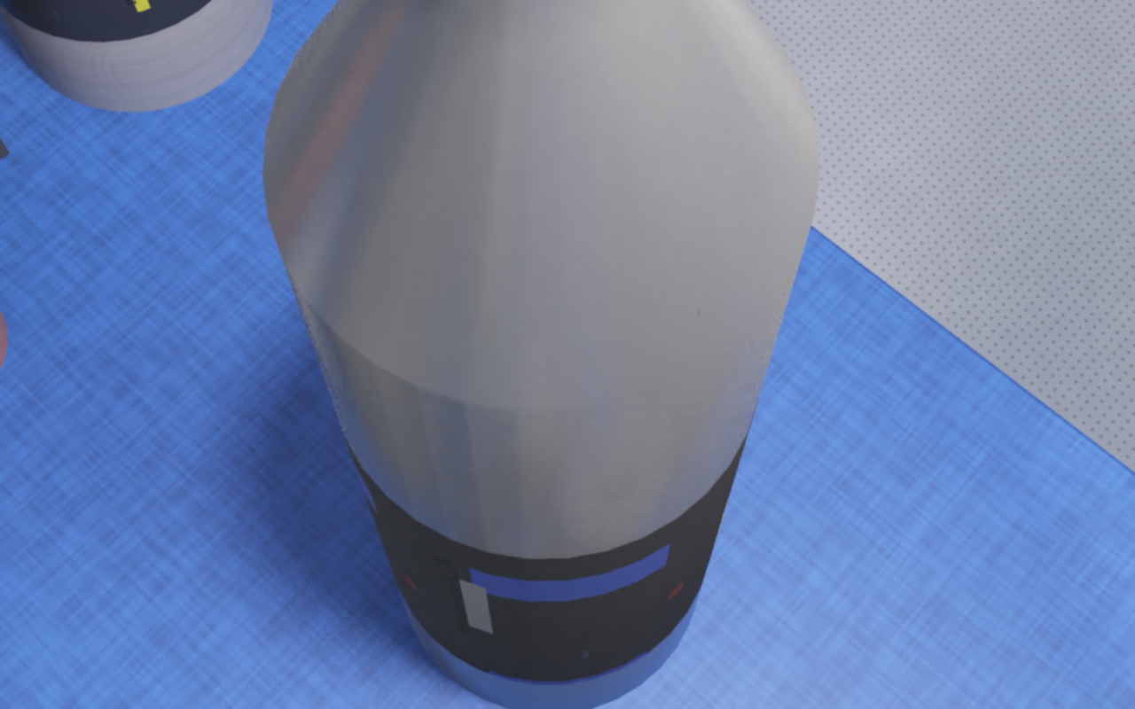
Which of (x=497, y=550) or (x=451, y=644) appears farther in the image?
(x=451, y=644)

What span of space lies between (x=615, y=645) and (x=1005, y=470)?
0.15m

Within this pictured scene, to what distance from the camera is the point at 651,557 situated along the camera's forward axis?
324 millimetres

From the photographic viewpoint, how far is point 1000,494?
47.3cm

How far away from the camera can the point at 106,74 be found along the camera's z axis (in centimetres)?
50.6

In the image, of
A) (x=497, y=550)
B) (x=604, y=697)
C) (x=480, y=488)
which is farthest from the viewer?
(x=604, y=697)

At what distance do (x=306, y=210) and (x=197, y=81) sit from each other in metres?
0.30

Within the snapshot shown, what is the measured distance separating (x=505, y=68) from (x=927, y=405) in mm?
313

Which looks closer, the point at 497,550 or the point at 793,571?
the point at 497,550

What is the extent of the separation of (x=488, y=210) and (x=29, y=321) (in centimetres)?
32.3

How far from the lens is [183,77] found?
1.691 feet

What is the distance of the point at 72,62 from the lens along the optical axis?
1.647 feet

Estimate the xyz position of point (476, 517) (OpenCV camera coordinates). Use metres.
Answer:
(-0.016, 0.029, 0.286)

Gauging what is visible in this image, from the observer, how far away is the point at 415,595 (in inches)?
14.99

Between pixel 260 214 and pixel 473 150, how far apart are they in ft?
1.03

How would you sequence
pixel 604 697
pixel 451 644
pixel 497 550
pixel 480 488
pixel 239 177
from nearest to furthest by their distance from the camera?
pixel 480 488 → pixel 497 550 → pixel 451 644 → pixel 604 697 → pixel 239 177

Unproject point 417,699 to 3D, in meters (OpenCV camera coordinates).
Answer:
(-0.042, 0.097, 0.448)

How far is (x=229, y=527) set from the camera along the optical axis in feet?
1.54

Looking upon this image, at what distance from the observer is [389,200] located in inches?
8.63

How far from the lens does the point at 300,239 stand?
0.780 feet

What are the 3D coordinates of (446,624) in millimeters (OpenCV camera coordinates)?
(-29, 65, 381)

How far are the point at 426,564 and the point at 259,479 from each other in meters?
0.15

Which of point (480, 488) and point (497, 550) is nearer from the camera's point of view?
point (480, 488)
